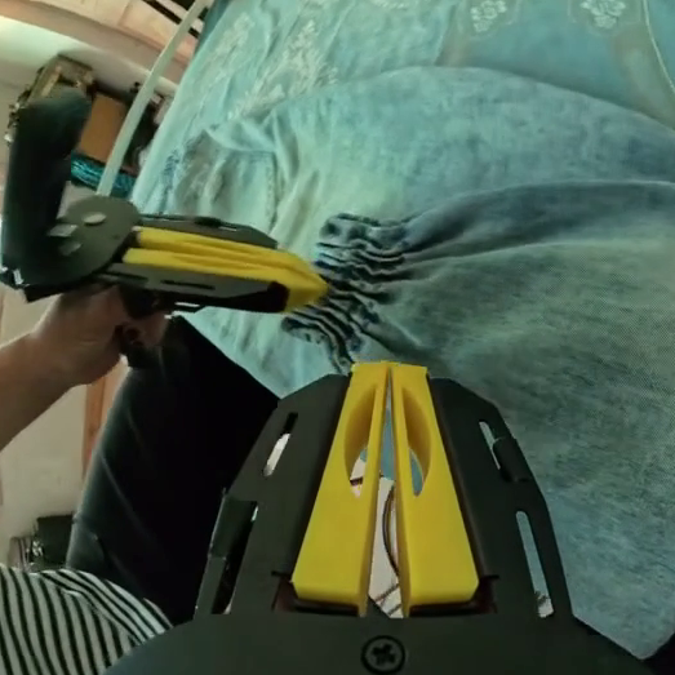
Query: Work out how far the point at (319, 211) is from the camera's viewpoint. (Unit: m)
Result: 0.342 m
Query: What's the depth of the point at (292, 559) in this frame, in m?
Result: 0.061 m
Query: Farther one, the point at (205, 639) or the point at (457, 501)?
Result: the point at (457, 501)
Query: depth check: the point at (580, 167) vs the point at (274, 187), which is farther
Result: the point at (274, 187)
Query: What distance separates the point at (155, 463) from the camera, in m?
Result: 0.383 m
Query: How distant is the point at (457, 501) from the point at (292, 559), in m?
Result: 0.037 m
